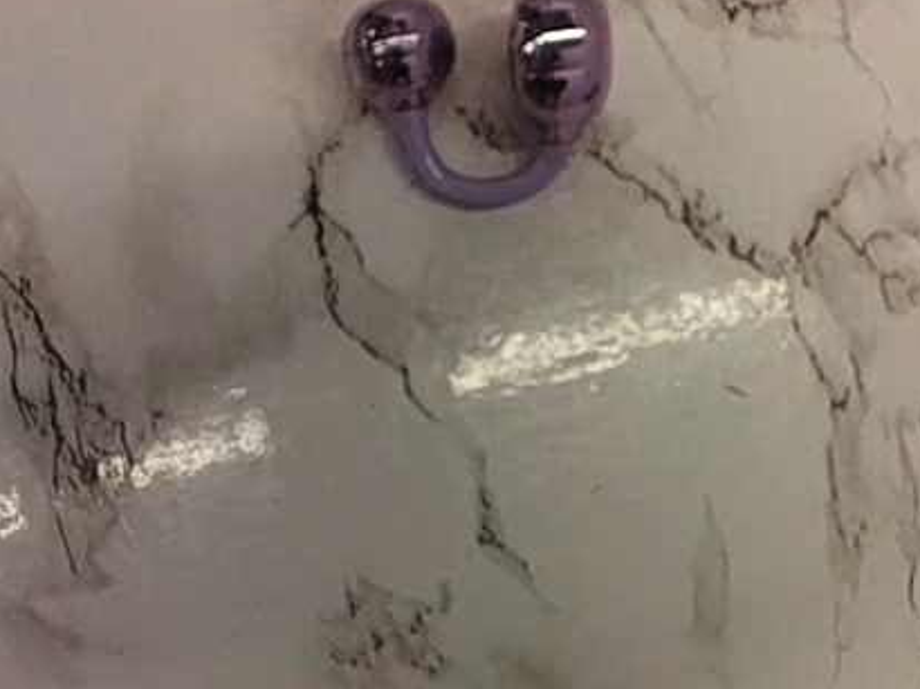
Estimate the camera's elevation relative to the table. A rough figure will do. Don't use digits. Nine centimetres.
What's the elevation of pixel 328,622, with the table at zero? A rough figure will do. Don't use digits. Zero centimetres.
